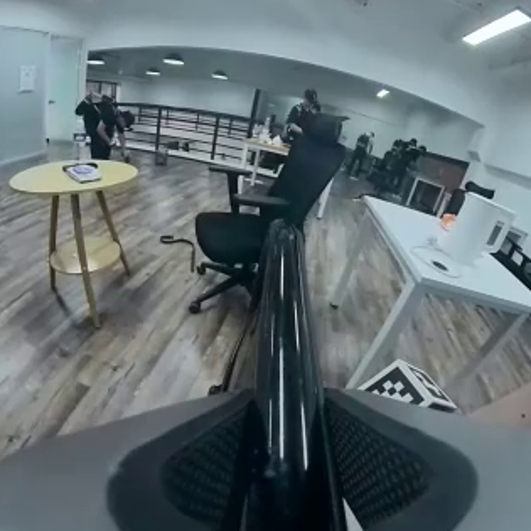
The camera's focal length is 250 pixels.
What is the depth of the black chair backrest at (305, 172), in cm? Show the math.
True size: about 39.0 cm
Endpoints: (288, 202), (325, 139)
Size in the image = sqrt((325 - 288)^2 + (202 - 139)^2) = 73 px
Distance from the camera = focal length * true size / size in the image = 250 * 39.0 / 73 = 133.6 cm
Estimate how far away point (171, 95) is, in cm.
450.2
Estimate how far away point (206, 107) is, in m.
4.621
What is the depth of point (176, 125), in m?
4.555
